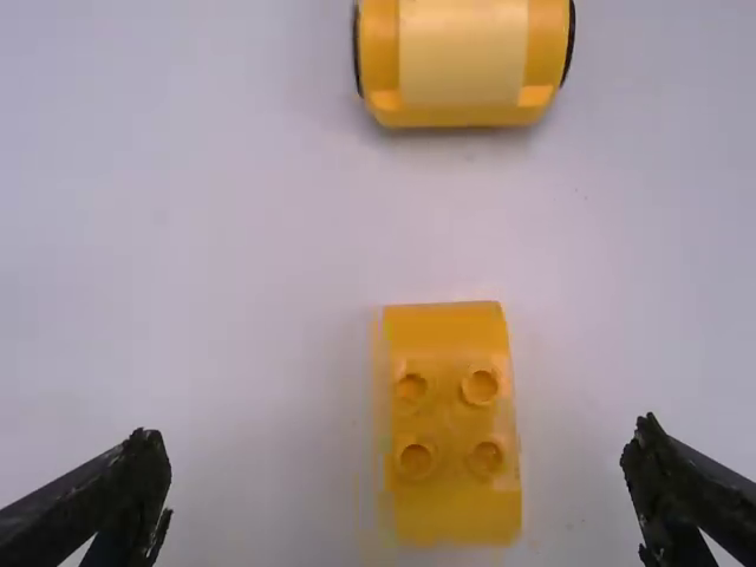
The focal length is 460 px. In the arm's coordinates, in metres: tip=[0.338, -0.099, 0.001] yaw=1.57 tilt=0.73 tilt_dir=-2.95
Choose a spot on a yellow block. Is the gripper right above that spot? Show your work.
Yellow block: at (444, 418)
Where the gripper would land: (398, 450)
Gap right in the picture ~ 0.011 m
Gap up in the picture ~ 0.007 m
Picture right, in the arm's axes = (cos(yaw), sin(yaw)) = (cos(1.57), sin(1.57)) = (0.001, 1.000)
Picture up, in the arm's axes = (-sin(yaw), cos(yaw)) = (-1.000, 0.001)
Move = gap right * picture right + gap up * picture up = 0.011 * (0.001, 1.000) + 0.007 * (-1.000, 0.001) = (-0.007, 0.011) m
Goal = tip + move = (0.338, -0.099) + (-0.007, 0.011) = (0.331, -0.088) m
Distance to move = sqrt((-0.007)**2 + 0.011**2) = 0.013 m
Lined up (within 0.02 m)? 0.013 < 0.02, so yes
